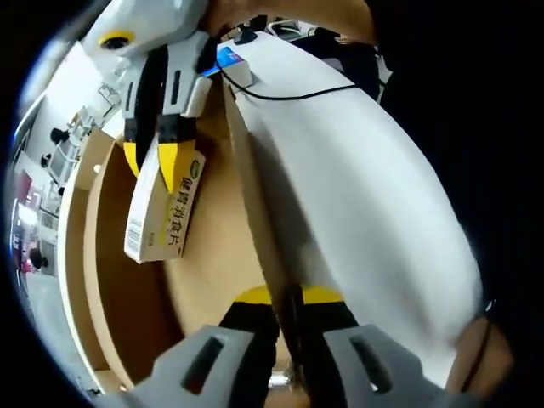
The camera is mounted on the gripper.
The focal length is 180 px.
1. what depth is the spot at (196, 93) at
(A) 393 mm
(B) 97 mm
(C) 154 mm
(D) 246 mm
B
2. From this vantage point, how far off is the spot at (343, 231)?
(A) 150 mm
(B) 323 mm
A
3. How far into the scene is the spot at (291, 220), counting from the camera?
(A) 553 mm
(B) 86 mm
(C) 160 mm
(D) 297 mm
C
4. Find the distance between the spot at (180, 331) and the camera.
(A) 94 mm
(B) 141 mm
(C) 211 mm
B
